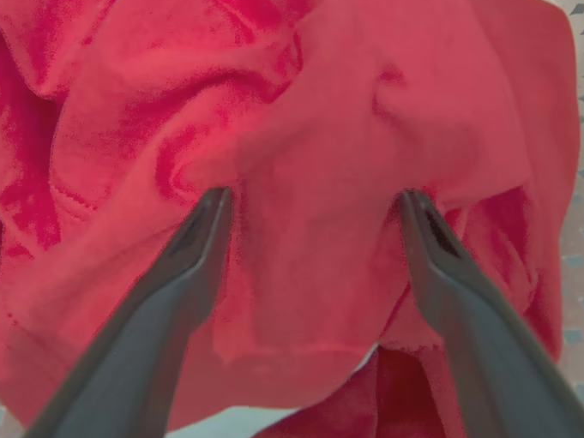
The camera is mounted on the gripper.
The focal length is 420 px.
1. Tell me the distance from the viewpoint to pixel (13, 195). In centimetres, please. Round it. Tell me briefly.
Pixel (13, 195) has a depth from the camera of 11 cm.
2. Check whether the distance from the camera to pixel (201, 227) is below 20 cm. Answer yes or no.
yes
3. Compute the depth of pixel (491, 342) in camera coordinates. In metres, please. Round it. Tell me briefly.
The distance from the camera to pixel (491, 342) is 0.07 m.
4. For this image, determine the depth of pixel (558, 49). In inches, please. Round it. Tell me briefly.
The distance from the camera to pixel (558, 49) is 6 in.
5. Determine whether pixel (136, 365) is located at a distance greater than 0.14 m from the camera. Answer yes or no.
no
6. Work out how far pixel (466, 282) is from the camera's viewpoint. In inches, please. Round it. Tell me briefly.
From the lens, pixel (466, 282) is about 3 in away.
